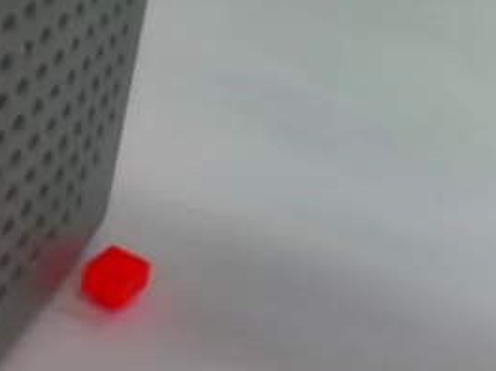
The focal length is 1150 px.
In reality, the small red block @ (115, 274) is 19 millimetres wide.
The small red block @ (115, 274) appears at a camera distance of 369 millimetres.
